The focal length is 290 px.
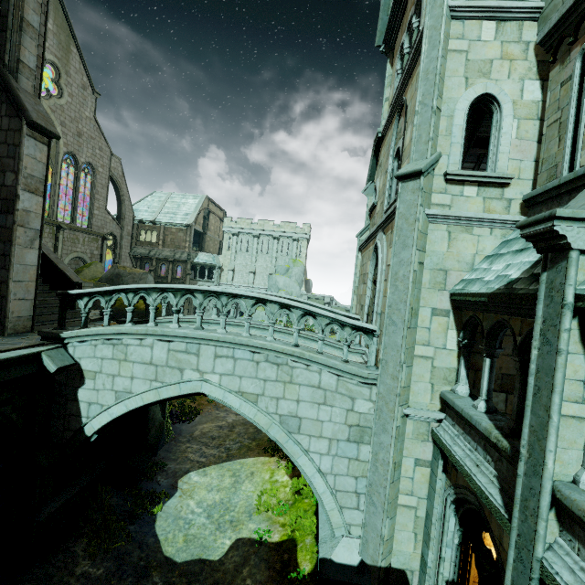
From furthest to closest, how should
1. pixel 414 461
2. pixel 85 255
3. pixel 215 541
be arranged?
pixel 85 255
pixel 215 541
pixel 414 461

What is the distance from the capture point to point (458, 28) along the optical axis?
6.93m

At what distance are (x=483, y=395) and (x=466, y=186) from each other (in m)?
4.69

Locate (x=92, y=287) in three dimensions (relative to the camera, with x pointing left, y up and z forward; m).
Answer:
(10.10, 0.25, 14.79)

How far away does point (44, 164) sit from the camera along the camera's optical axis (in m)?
8.82

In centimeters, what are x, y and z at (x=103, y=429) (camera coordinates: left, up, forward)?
(527, -381, 816)

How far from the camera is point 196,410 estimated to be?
1827cm

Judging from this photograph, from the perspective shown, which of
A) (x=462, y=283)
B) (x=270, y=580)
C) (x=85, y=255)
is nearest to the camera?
(x=462, y=283)

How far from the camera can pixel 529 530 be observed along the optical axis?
3752mm

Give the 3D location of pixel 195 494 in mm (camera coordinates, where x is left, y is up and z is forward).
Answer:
(3752, -7768, 11273)

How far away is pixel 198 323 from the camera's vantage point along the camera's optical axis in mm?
8008

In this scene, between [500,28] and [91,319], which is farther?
[91,319]

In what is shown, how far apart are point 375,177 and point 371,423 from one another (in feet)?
36.4

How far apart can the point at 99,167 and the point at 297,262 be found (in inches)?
1070

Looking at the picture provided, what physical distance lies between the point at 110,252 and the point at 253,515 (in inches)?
1392

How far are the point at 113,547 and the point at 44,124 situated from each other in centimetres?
1241

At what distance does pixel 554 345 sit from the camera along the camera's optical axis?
3.67m

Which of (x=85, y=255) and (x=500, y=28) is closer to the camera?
(x=500, y=28)

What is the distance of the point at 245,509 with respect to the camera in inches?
419

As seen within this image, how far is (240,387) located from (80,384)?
454 centimetres

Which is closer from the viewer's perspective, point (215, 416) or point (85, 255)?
point (215, 416)

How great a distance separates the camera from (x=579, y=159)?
5.45 m

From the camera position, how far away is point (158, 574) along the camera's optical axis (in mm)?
8234
